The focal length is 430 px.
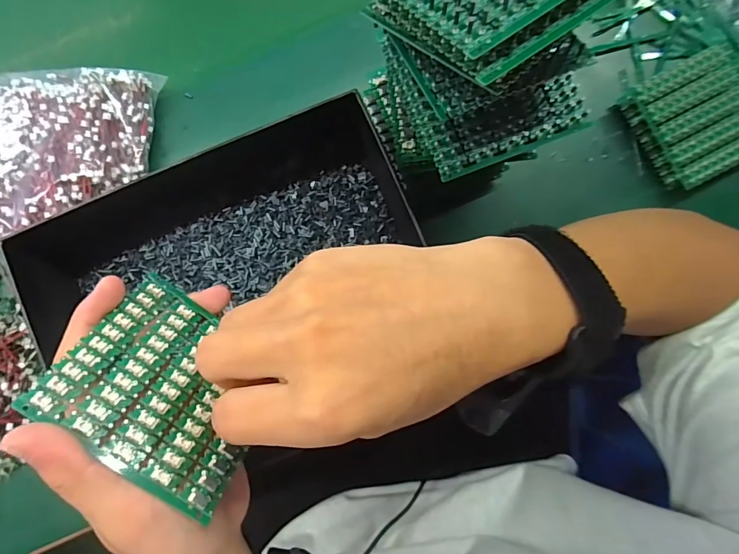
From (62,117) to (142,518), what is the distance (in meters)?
0.278

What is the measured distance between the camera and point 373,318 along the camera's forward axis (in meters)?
0.145

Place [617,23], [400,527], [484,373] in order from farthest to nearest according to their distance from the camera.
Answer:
[400,527], [617,23], [484,373]

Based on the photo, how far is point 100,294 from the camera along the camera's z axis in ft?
0.613

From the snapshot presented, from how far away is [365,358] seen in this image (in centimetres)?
13.8

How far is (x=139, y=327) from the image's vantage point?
0.196m

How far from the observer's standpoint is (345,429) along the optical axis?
13.5 centimetres

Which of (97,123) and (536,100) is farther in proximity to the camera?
(97,123)

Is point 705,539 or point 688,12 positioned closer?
point 705,539

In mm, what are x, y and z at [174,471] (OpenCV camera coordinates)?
(-82, 81, 176)

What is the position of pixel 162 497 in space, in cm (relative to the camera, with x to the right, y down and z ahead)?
(-8.3, 8.9, 16.9)

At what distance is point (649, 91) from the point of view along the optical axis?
34.0cm

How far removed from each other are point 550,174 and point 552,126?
0.130m

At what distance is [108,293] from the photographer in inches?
7.47

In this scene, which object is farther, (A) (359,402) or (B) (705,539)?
(B) (705,539)

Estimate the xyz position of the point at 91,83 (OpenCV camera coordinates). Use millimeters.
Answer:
(-203, -141, 303)

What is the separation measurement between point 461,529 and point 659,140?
0.383 meters

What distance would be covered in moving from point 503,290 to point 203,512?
15.0 centimetres

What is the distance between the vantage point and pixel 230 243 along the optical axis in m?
0.288

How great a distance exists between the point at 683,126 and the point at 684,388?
8.14 inches

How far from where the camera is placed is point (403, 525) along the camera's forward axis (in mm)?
438

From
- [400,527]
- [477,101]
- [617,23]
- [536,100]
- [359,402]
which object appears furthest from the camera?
[400,527]

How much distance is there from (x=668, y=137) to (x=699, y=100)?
0.037 meters
